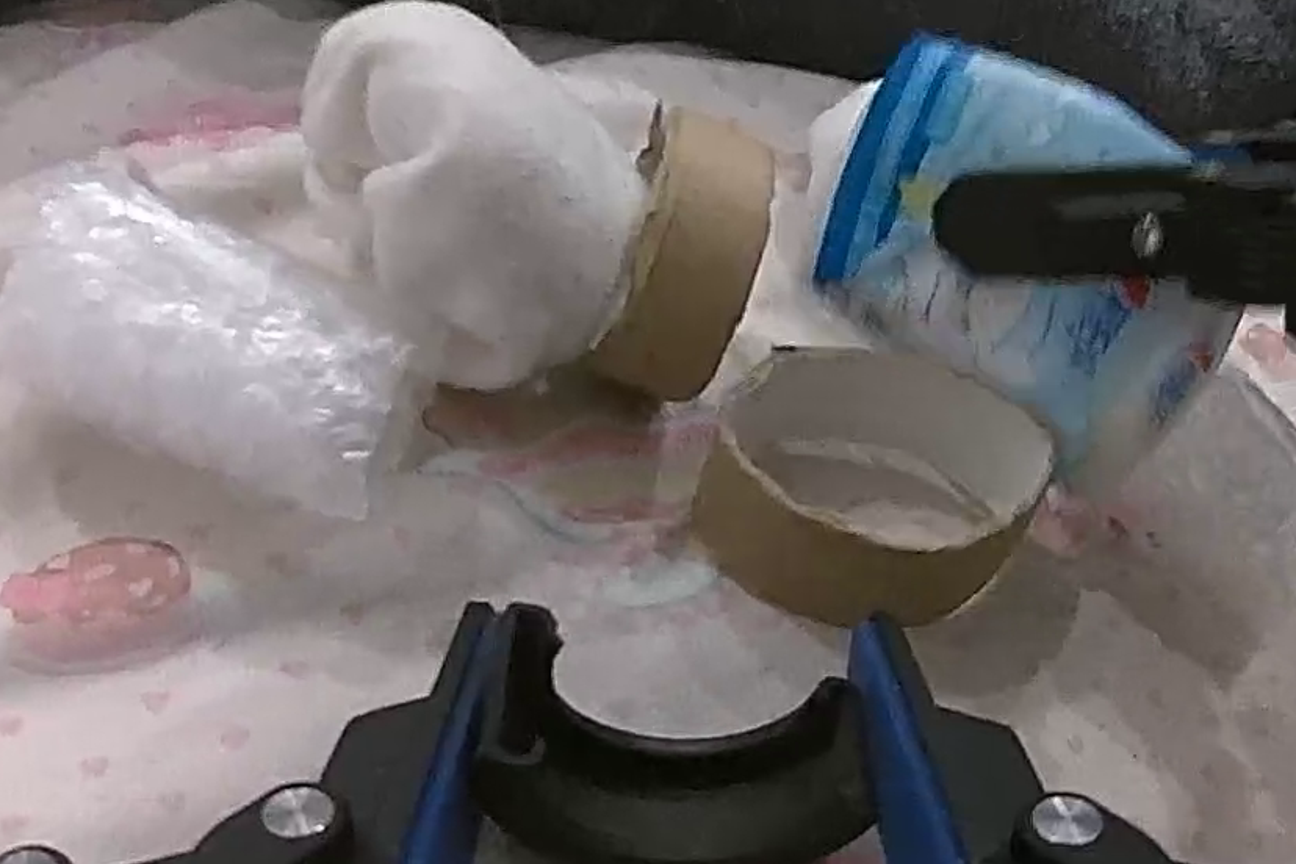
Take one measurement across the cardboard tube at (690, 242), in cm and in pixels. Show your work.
Physical span: about 4.9 cm
Edge pixels: (640, 398), (730, 121)
Apparent span = sqrt((730 - 640)^2 + (398 - 121)^2) = 291 px
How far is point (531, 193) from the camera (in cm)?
12.9
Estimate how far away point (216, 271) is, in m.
0.120
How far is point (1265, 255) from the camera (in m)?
0.104
